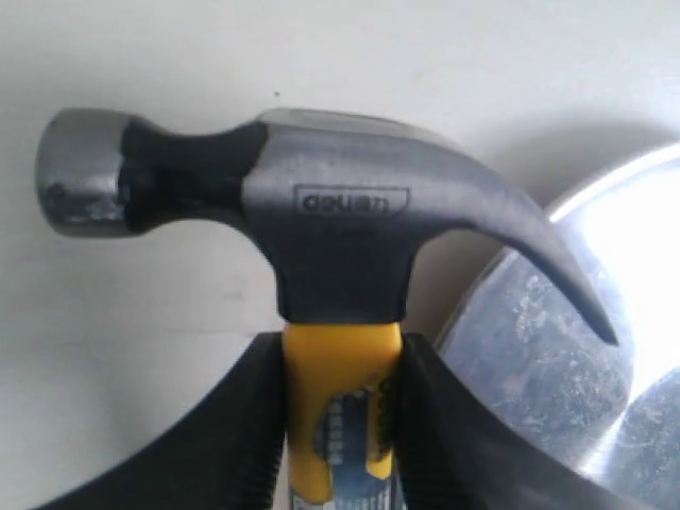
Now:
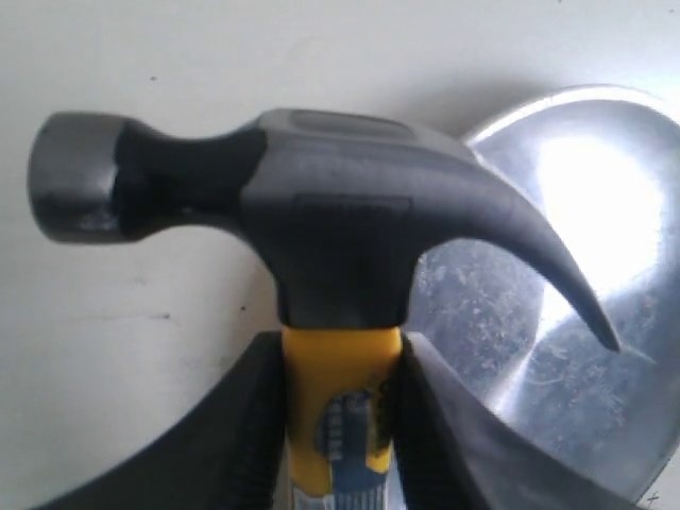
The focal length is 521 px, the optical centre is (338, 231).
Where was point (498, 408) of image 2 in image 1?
[585, 468]
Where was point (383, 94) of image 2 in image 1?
[503, 124]
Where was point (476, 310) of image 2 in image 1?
[573, 362]
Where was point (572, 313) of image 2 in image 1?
[673, 375]
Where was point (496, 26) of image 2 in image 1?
[631, 60]
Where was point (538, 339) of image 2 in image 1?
[632, 399]
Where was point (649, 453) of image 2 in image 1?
out of view
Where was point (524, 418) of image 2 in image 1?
[610, 480]
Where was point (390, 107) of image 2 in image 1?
[509, 139]
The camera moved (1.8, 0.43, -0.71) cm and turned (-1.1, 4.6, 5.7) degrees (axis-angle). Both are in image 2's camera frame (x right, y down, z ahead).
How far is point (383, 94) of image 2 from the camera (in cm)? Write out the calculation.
Match in image 1: (503, 124)
Lens distortion: small
With the camera's turn undone = (503, 124) rotated by (1.1, -4.6, -5.7) degrees = (447, 102)
Parallax in x = 447 - 383 = 64 px
Pixels from centre = 447 - 338 = 109 px
Depth = (focal length * move right - pixels from centre * move ahead) / parallax = (521 * 1.8 - 109 * (-0.71)) / 64 = (937.8 - (-77.39)) / 64 = 1015.19 / 64 = 15.9 cm
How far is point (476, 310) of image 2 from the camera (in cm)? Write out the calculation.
Match in image 1: (573, 362)
Lens distortion: small
With the camera's turn undone = (573, 362) rotated by (1.1, -4.6, -5.7) degrees = (534, 326)
Parallax in x = 534 - 476 = 58 px
Pixels from centre = 534 - 338 = 196 px
Depth = (focal length * move right - pixels from centre * move ahead) / parallax = (521 * 1.8 - 196 * (-0.71)) / 58 = (937.8 - (-139.16)) / 58 = 1076.96 / 58 = 18.6 cm
